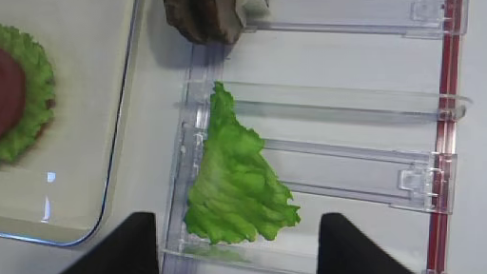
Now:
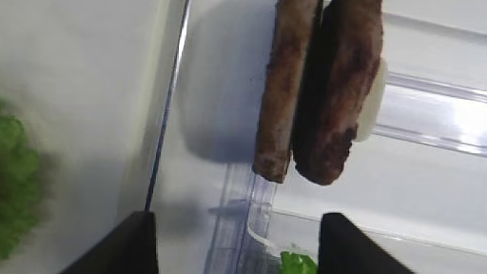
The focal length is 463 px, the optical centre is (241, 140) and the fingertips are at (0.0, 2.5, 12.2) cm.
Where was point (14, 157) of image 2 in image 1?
[38, 70]
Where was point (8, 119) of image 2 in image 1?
[33, 44]
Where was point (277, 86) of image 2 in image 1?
out of view
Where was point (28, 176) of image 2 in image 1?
[46, 80]
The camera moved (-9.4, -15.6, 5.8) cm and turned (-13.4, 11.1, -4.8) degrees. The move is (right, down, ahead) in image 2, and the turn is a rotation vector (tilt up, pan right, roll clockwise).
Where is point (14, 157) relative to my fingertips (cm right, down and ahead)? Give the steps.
Match in image 1: (38, 70)
Lens distortion: small
Without the rotation = (38, 70) rotated by (13.4, -11.1, 4.8) degrees = (-89, -88)
Parallax in y = -88 - 157 = -245 px
Pixels from centre = -88 - 140 = -228 px
Depth = (focal length * move down - pixels from centre * move ahead) / parallax = (463 * (-15.6) - (-228) * 5.8) / (-245) = (-7222.8 - (-1322.4)) / (-245) = -5900.4 / (-245) = 24.1 cm
Right of the camera = (x - centre x) * depth / focal length = (14 - 241) * 24.1 / 463 = -11.8 cm
Down from the camera = (y - centre y) * depth / focal length = (157 - 140) * 24.1 / 463 = 0.9 cm
Offset = (right, down, depth) - fingertips = (-11.8, 0.9, 24.1) - (0.0, 2.5, 12.2) = (-11.8, -1.6, 11.9) cm
If I closed now, would that point be between the fingertips? no
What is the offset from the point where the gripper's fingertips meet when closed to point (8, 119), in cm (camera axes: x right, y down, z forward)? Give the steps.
Match in image 1: (33, 44)
Lens distortion: small
Without the rotation = (33, 44) rotated by (13.4, -11.1, 4.8) degrees = (-98, -124)
Parallax in y = -124 - 119 = -243 px
Pixels from centre = -124 - 140 = -264 px
Depth = (focal length * move down - pixels from centre * move ahead) / parallax = (463 * (-15.6) - (-264) * 5.8) / (-243) = (-7222.8 - (-1531.2)) / (-243) = -5691.6 / (-243) = 23.4 cm
Right of the camera = (x - centre x) * depth / focal length = (8 - 241) * 23.4 / 463 = -11.8 cm
Down from the camera = (y - centre y) * depth / focal length = (119 - 140) * 23.4 / 463 = -1.1 cm
Offset = (right, down, depth) - fingertips = (-11.8, -1.1, 23.4) - (0.0, 2.5, 12.2) = (-11.8, -3.6, 11.2) cm
If I closed now, would that point be between the fingertips? no
